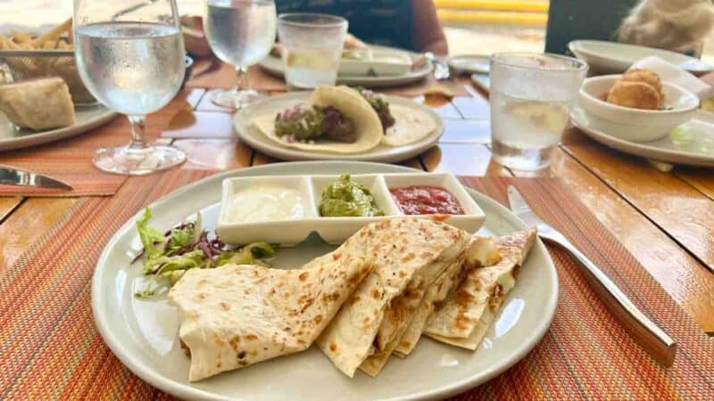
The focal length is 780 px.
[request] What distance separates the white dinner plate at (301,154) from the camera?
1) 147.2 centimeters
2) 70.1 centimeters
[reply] 2
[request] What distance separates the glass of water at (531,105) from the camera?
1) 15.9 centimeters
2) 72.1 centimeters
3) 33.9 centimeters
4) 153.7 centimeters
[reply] 2
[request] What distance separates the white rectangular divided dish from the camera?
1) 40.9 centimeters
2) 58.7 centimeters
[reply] 2
